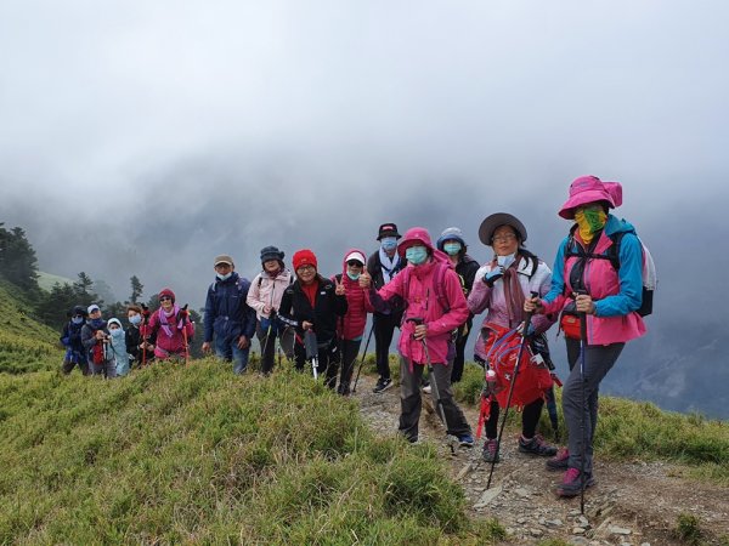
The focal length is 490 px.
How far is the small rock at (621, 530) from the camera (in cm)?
423.4
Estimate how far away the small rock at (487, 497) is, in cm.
503.9
